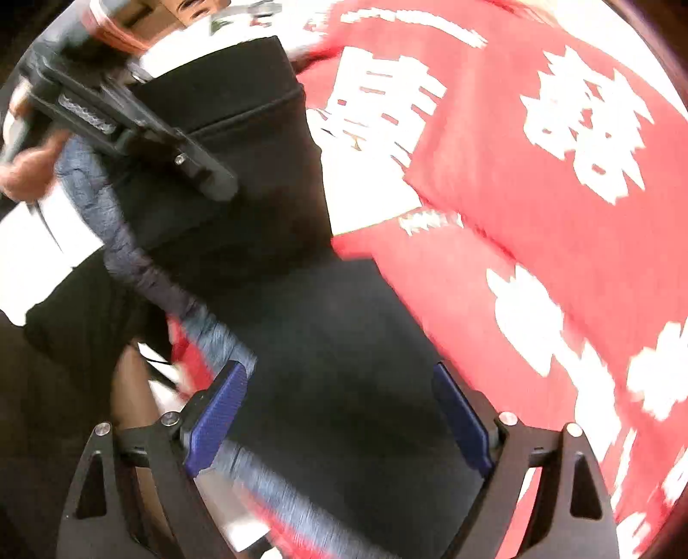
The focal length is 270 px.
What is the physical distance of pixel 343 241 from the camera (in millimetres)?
383

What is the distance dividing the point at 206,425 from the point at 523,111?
580 mm

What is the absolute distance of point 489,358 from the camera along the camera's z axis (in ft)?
0.881

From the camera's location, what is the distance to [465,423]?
0.075m

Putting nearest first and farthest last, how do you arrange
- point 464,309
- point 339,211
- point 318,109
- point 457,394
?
point 457,394 < point 464,309 < point 339,211 < point 318,109

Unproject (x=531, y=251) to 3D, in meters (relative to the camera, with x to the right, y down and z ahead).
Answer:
(0.345, -0.073, 0.378)

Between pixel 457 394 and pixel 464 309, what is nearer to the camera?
pixel 457 394

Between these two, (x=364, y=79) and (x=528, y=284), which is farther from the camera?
(x=364, y=79)

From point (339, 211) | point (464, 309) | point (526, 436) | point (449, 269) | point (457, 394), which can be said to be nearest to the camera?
point (526, 436)

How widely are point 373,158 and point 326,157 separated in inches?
4.77

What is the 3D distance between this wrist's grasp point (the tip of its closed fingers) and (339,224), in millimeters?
331

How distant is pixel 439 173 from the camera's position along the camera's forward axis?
0.489 metres

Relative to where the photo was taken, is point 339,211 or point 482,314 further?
point 339,211

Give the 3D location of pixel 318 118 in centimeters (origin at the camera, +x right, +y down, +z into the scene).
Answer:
(-5.5, -49.3, 63.7)

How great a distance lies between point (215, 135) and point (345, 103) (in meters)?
0.644

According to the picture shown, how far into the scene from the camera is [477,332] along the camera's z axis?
29.3 cm

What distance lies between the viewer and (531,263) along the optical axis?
15.29 inches

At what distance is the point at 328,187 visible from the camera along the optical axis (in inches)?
19.51

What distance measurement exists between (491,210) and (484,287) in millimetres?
170

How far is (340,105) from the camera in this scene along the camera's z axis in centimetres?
59.7

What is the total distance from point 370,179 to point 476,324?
0.386 metres

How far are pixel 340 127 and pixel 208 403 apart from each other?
2.422 ft

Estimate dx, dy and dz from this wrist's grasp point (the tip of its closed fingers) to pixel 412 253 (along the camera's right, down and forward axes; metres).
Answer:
(0.110, -0.094, 0.255)

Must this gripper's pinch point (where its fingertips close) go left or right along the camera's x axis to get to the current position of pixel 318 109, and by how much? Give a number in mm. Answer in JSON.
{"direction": "left", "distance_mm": 58}

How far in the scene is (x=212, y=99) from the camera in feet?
0.325

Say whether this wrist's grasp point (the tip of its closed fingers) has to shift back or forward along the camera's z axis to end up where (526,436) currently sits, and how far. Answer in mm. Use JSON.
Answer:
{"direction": "back", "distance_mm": 73}

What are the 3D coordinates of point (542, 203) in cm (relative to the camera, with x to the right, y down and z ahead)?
(34.2, -15.0, 32.8)
